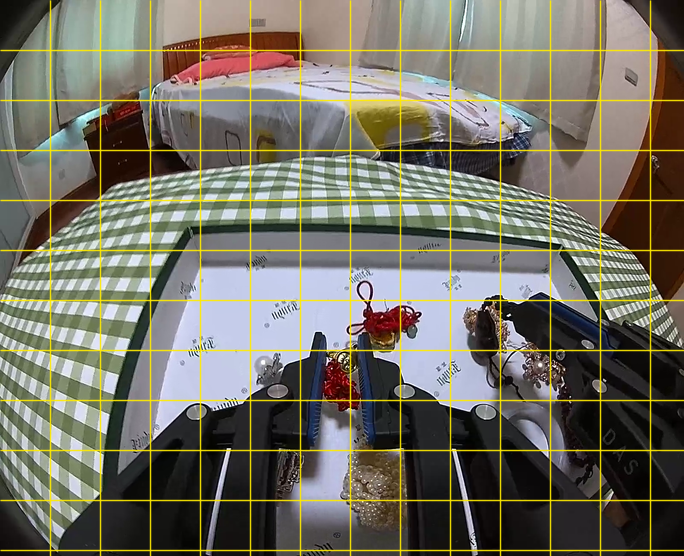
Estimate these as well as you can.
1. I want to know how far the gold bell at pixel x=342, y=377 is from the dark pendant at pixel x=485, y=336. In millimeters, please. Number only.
96
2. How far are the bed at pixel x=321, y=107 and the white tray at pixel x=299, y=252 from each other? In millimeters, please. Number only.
315
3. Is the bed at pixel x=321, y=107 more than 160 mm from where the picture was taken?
yes
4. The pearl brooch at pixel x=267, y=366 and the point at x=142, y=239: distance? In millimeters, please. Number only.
192
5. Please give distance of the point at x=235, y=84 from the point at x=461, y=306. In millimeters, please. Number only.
801
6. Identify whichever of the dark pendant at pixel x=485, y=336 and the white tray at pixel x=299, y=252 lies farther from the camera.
white tray
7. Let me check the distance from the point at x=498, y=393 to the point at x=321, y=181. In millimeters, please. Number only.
276
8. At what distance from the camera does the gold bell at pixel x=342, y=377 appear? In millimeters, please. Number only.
117
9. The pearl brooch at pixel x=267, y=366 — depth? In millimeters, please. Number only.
133
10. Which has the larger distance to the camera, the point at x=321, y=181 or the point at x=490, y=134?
point at x=490, y=134
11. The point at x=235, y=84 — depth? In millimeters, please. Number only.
566
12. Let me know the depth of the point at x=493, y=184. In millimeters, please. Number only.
396
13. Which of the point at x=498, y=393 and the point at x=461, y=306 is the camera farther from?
point at x=461, y=306
